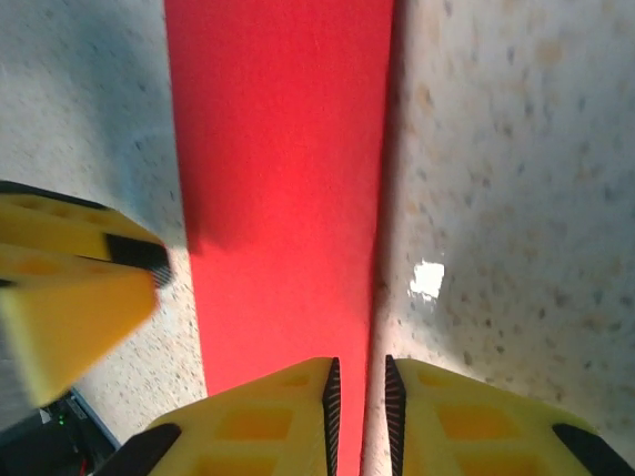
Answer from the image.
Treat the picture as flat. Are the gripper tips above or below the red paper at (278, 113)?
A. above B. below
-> B
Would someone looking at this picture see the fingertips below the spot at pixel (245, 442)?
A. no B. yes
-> A
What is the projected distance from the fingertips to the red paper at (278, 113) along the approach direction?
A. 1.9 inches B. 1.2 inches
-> A
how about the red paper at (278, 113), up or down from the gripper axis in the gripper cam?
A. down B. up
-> B
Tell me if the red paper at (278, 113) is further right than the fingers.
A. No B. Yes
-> A
